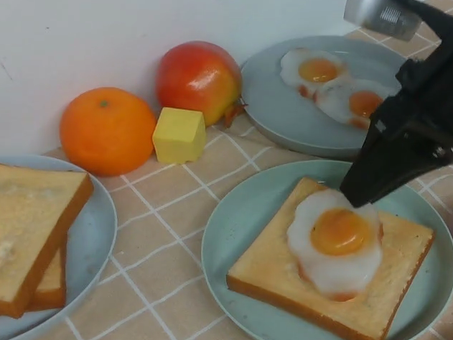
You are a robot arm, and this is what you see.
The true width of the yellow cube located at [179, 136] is 4.4 cm.
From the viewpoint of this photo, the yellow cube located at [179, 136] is 53.6 cm away.
